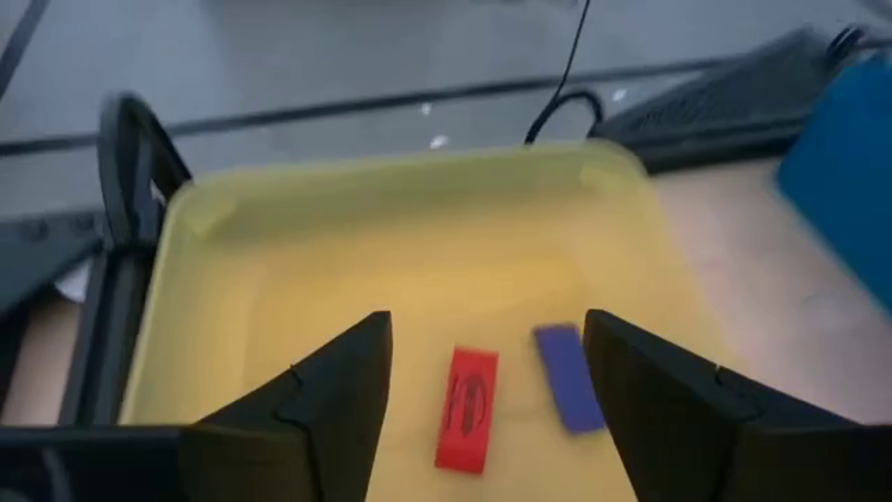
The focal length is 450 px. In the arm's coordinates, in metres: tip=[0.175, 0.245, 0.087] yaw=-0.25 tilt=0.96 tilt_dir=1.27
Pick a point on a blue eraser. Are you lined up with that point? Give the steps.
Blue eraser: pixel (565, 377)
Spot straight below the gripper: (458, 430)
Offset right in the image ~ 0.049 m
Offset up in the image ~ 0.024 m
Image right, in the arm's axes = (cos(yaw), sin(yaw)) = (cos(-0.25), sin(-0.25)) = (0.969, -0.247)
Image up, in the arm's axes = (-sin(yaw), cos(yaw)) = (0.247, 0.969)
Move = offset right * image right + offset up * image up = 0.049 * (0.969, -0.247) + 0.024 * (0.247, 0.969) = (0.053, 0.011) m
Target = tip + move = (0.175, 0.245) + (0.053, 0.011) = (0.228, 0.256) m
Length of the move = sqrt(0.053**2 + 0.011**2) = 0.054 m
Lined up (within 0.02 m)? 0.054 >= 0.02, so no
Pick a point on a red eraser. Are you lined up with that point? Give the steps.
Red eraser: pixel (470, 409)
Spot straight below the gripper: (458, 430)
Offset right in the image ~ 0.005 m
Offset up in the image ~ 0.009 m
Image right, in the arm's axes = (cos(yaw), sin(yaw)) = (cos(-0.25), sin(-0.25)) = (0.969, -0.247)
Image up, in the arm's axes = (-sin(yaw), cos(yaw)) = (0.247, 0.969)
Move = offset right * image right + offset up * image up = 0.005 * (0.969, -0.247) + 0.009 * (0.247, 0.969) = (0.007, 0.007) m
Target = tip + move = (0.175, 0.245) + (0.007, 0.007) = (0.182, 0.252) m
Length of the move = sqrt(0.007**2 + 0.007**2) = 0.010 m
Lined up (within 0.02 m)? 0.010 < 0.02, so yes
